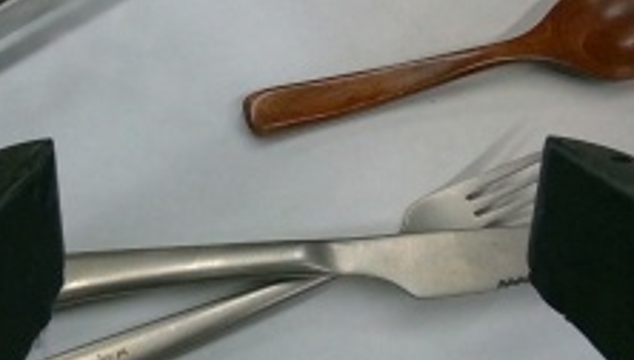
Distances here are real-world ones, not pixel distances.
[request] How far is the spot at (504, 358) located from the spot at (435, 290)? Use a full sentence.
[reply] The vector from the spot at (504, 358) to the spot at (435, 290) has a length of 3.4cm.
[request] i need the depth for the spot at (109, 224)
Use a full sentence.
[reply] The camera sees the spot at (109, 224) at a depth of 18.9cm.
[request] Please tell me the depth of the knife located at (315, 261) as seen from the camera. Use a full sentence.
[reply] Measured from the camera, the knife located at (315, 261) is 18.8cm away.
[request] Which is farther out, the spot at (432, 12) or the spot at (435, 290)? Use a full sentence.
[reply] Comparing the spot at (432, 12) with the spot at (435, 290), the object at greater depth is the spot at (432, 12).
[request] What's the distance to the spot at (335, 332) from the camera position? Use a full sentence.
[reply] The range from the camera to the spot at (335, 332) is 19.4cm.
[request] Camera-to-spot at (598, 315) range? Use a full sentence.
[reply] The spot at (598, 315) sits 9.2cm from the camera.
[request] Range to the spot at (504, 358)? Use a full sentence.
[reply] The spot at (504, 358) sits 20.3cm from the camera.
[request] What depth would a depth sensor at the camera report for the spot at (258, 190)? Use a full sentence.
[reply] The distance between the lens and the spot at (258, 190) is 20.3cm.
